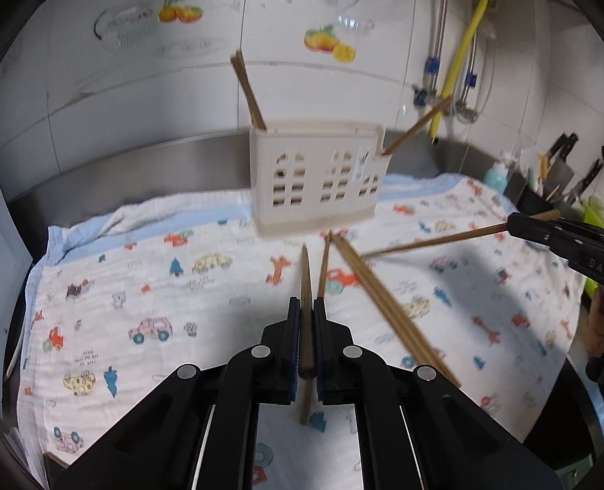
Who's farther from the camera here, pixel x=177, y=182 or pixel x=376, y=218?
pixel x=376, y=218

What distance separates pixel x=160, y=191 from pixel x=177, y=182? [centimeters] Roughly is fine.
3

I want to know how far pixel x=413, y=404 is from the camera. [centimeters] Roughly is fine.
6

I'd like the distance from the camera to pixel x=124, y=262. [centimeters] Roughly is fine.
25

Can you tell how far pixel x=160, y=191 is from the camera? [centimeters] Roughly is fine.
32

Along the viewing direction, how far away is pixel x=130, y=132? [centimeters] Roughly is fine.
27

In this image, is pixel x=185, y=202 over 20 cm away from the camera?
Yes

